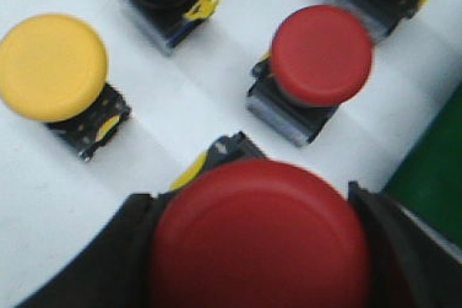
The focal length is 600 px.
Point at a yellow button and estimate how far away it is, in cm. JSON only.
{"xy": [49, 60], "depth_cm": 20.7}
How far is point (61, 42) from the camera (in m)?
0.209
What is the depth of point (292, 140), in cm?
28.0
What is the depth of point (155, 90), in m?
0.285
